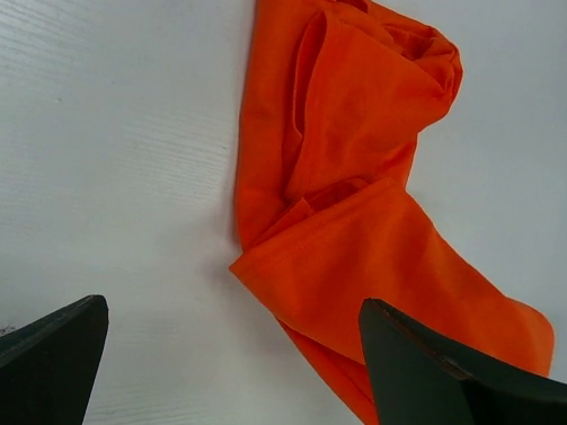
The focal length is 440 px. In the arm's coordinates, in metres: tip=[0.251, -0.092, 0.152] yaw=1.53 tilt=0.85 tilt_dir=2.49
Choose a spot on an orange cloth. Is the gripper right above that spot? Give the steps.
Orange cloth: pixel (351, 77)
Where the gripper would land: (113, 241)
Offset right in the image ≈ 0.147 m
Offset up in the image ≈ 0.099 m
Image right, in the arm's axes = (cos(yaw), sin(yaw)) = (cos(1.53), sin(1.53)) = (0.041, 0.999)
Image up, in the arm's axes = (-sin(yaw), cos(yaw)) = (-0.999, 0.041)
Move = offset right × image right + offset up × image up = 0.147 × (0.041, 0.999) + 0.099 × (-0.999, 0.041) = (-0.093, 0.151) m
New position = tip + move = (0.251, -0.092) + (-0.093, 0.151) = (0.158, 0.059) m
Distance to move = √((-0.093)² + 0.151²) = 0.177 m
Lined up (within 0.02 m)? 0.177 ≥ 0.02, so no
